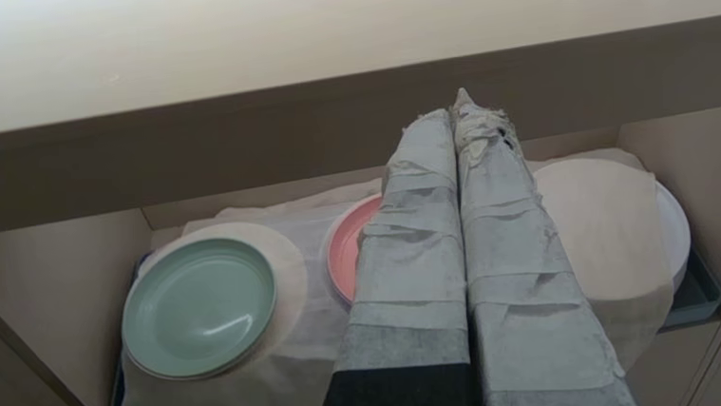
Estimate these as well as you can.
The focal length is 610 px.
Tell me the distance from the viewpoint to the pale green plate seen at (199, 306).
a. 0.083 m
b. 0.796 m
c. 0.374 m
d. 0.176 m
b
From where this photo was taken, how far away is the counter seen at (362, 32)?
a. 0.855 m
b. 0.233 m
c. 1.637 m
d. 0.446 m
d
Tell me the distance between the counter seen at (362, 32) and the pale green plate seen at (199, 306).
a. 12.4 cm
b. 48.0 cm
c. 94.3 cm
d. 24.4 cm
b
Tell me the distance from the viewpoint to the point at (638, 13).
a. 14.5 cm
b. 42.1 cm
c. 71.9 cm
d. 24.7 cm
b
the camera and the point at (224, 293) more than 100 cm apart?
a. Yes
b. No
b
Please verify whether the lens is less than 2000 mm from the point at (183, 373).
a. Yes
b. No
a
